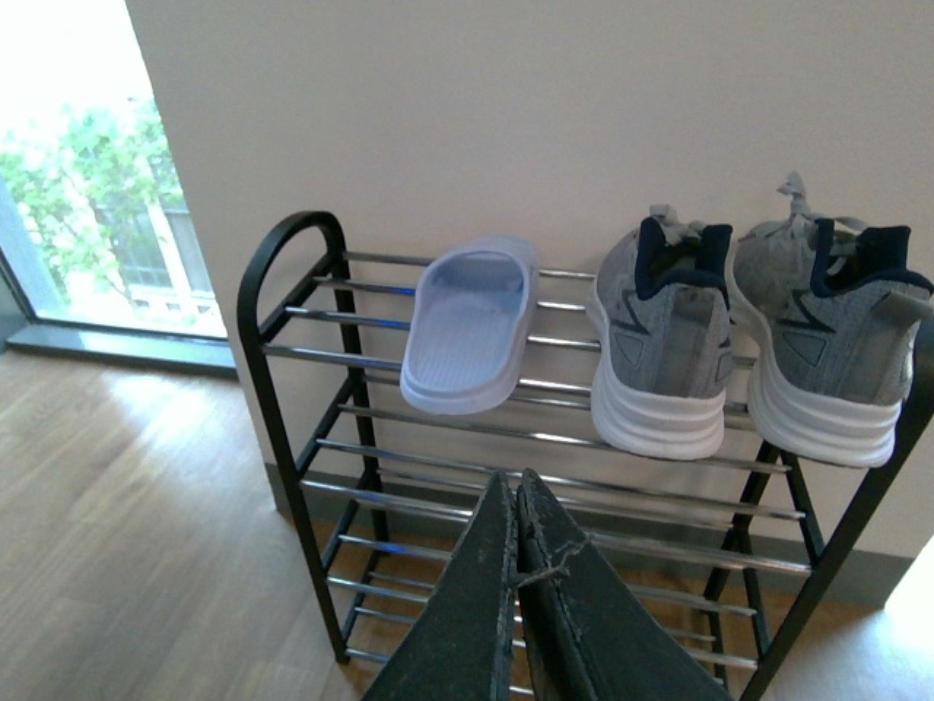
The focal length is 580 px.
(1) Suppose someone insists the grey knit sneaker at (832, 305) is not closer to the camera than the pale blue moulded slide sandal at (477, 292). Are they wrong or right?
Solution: wrong
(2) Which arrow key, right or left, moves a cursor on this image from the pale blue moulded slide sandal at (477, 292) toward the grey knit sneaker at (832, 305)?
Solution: right
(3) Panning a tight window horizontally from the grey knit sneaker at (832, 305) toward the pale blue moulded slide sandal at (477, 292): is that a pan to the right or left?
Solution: left
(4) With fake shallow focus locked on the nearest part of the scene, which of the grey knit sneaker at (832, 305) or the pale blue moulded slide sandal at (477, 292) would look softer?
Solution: the pale blue moulded slide sandal
